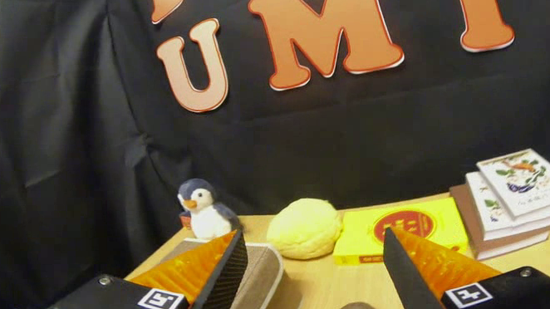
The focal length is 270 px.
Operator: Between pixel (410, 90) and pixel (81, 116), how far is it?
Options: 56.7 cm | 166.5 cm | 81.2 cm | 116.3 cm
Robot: 116.3 cm
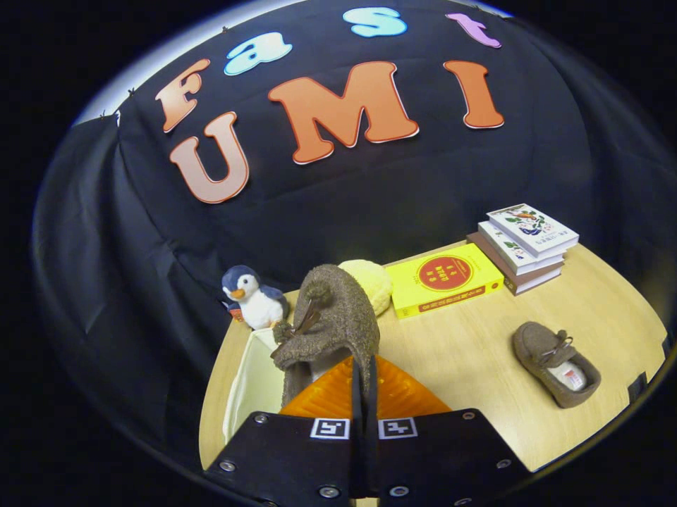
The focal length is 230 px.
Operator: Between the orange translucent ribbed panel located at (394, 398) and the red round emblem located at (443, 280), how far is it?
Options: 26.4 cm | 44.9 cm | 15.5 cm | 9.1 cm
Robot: 44.9 cm
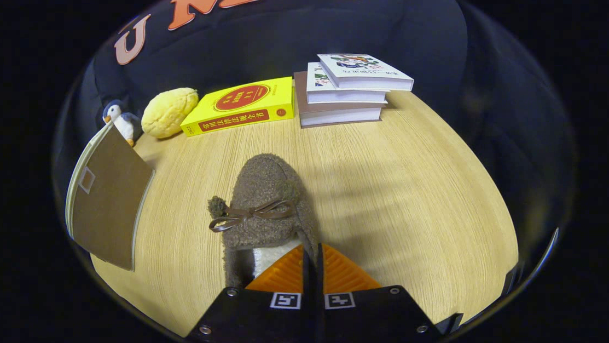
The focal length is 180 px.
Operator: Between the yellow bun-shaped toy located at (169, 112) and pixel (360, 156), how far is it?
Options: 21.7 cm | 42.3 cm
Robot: 42.3 cm
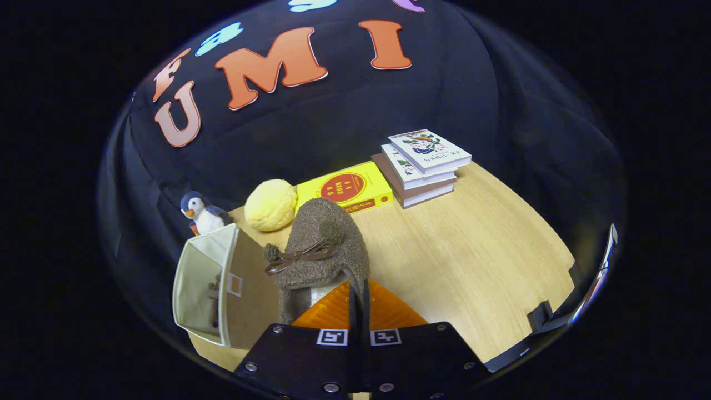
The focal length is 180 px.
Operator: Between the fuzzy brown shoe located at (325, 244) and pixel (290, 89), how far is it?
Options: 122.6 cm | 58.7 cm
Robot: 58.7 cm
